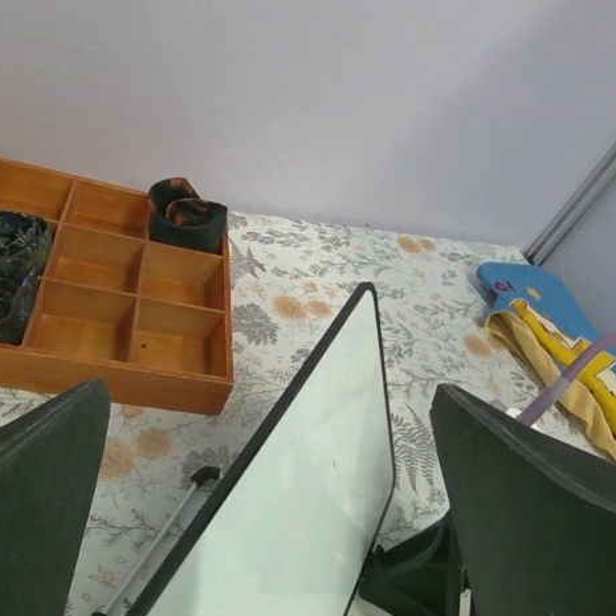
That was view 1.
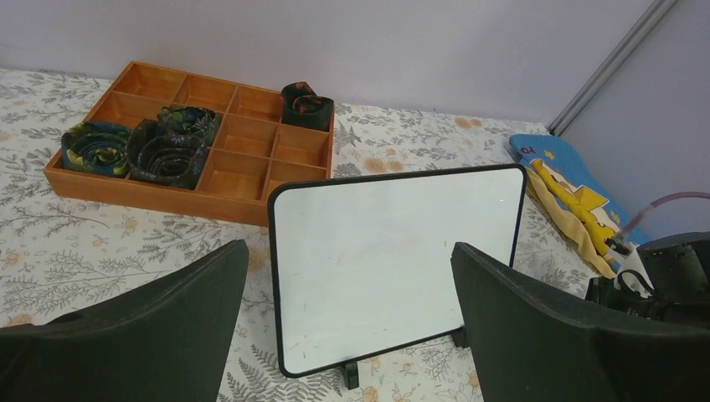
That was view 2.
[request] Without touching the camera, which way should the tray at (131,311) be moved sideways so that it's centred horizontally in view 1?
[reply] right
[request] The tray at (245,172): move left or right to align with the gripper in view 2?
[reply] right
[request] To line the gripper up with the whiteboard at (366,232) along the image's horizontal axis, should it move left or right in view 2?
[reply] right
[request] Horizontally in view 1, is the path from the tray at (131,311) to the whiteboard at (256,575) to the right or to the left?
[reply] right
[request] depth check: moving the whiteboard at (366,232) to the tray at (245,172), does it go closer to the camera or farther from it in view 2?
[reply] farther
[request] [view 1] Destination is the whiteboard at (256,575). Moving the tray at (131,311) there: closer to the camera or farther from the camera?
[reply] closer
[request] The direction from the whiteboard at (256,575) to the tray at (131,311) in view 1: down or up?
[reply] up
